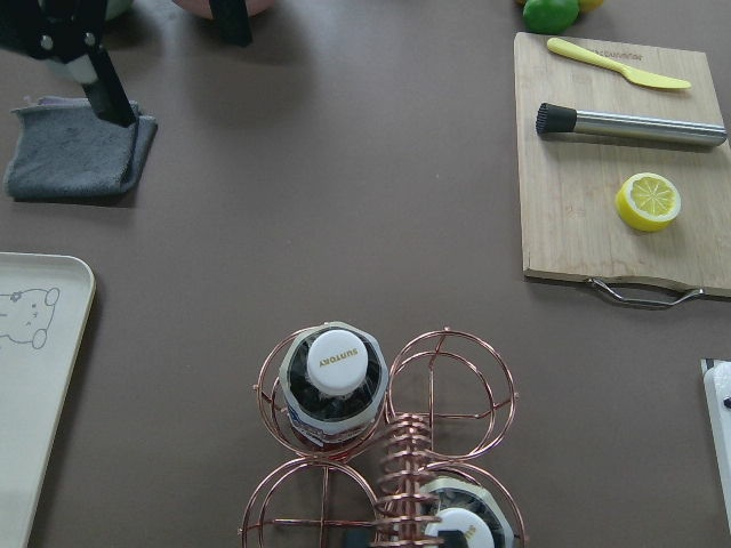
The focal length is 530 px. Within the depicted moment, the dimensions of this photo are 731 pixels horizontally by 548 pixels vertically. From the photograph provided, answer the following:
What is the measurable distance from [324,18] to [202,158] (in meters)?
0.26

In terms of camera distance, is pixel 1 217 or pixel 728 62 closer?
pixel 1 217

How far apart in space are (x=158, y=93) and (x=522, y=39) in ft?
1.46

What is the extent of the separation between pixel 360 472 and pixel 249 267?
0.22m

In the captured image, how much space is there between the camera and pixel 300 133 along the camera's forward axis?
0.59m

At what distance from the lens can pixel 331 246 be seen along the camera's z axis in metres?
0.54

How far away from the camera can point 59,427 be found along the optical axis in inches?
17.74

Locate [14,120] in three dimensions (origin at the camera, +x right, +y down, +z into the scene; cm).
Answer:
(-38.8, -17.3, 58.4)

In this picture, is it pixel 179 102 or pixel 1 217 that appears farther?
pixel 179 102

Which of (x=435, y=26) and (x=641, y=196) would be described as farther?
(x=435, y=26)

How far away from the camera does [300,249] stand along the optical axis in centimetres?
53.4

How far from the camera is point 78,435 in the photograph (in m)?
0.45

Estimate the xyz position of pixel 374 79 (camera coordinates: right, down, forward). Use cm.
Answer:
(1.0, -23.6, 63.4)

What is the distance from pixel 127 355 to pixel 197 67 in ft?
1.15

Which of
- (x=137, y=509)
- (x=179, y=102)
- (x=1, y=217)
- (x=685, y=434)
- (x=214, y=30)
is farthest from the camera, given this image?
(x=214, y=30)

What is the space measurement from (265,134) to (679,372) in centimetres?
48.5

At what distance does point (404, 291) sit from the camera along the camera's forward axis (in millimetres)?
519

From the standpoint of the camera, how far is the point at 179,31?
0.65 meters

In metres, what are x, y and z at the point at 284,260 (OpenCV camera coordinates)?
(-0.080, -0.016, 0.527)

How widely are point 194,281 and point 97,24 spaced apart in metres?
0.26

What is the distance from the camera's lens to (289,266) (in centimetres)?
52.5

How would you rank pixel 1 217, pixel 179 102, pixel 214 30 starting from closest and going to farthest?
pixel 1 217 → pixel 179 102 → pixel 214 30

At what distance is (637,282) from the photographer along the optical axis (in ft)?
1.75
